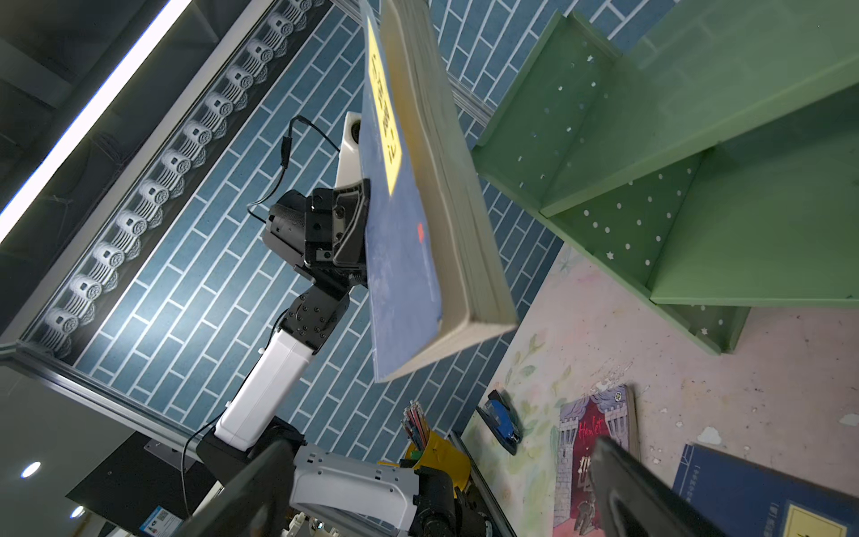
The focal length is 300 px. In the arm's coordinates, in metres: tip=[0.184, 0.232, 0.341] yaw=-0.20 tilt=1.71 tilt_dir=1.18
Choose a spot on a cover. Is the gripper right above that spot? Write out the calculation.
Cover: pixel (595, 416)
Going straight down, the gripper lands: below the image
Offset right in the image ≈ -0.033 m
Offset up in the image ≈ 0.304 m
Image right, in the arm's axes = (cos(yaw), sin(yaw)) = (cos(-0.20), sin(-0.20)) = (0.980, -0.199)
Image up, in the arm's axes = (-sin(yaw), cos(yaw)) = (0.199, 0.980)
Move = offset right × image right + offset up × image up = -0.033 × (0.980, -0.199) + 0.304 × (0.199, 0.980) = (0.028, 0.304) m
Goal = tip + move = (0.184, 0.232) + (0.028, 0.304) = (0.212, 0.536) m
Distance to move = √(0.028² + 0.304²) = 0.305 m
Lined up (within 0.02 m)? 0.305 ≥ 0.02, so no
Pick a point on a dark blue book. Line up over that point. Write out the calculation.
Dark blue book: pixel (750, 498)
Going straight down, the gripper lands: below the image
Offset right in the image ≈ 0.030 m
Offset up in the image ≈ 0.130 m
Image right, in the arm's axes = (cos(yaw), sin(yaw)) = (cos(-0.20), sin(-0.20)) = (0.980, -0.199)
Image up, in the arm's axes = (-sin(yaw), cos(yaw)) = (0.199, 0.980)
Move = offset right × image right + offset up × image up = 0.030 × (0.980, -0.199) + 0.130 × (0.199, 0.980) = (0.055, 0.121) m
Goal = tip + move = (0.184, 0.232) + (0.055, 0.121) = (0.239, 0.353) m
Distance to move = √(0.055² + 0.121²) = 0.133 m
Lined up before moving (within 0.02 m)? 0.133 ≥ 0.02, so no
